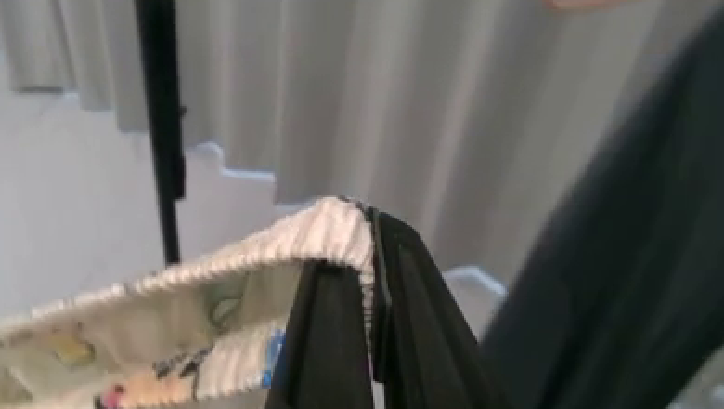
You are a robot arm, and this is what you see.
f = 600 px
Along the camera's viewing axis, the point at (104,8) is 1481 mm out.
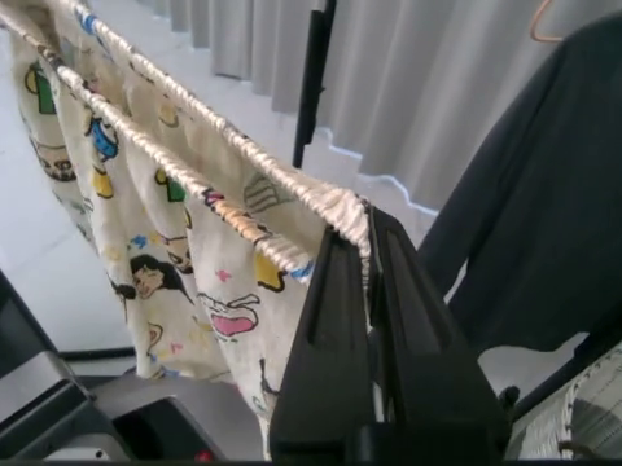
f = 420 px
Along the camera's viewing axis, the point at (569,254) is 575 mm out.
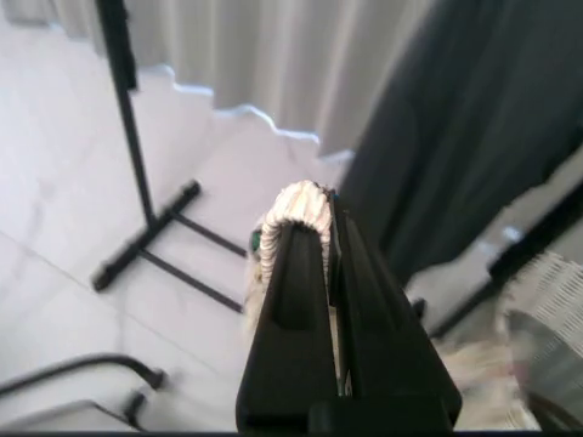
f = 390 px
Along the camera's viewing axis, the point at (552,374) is 735 mm out.
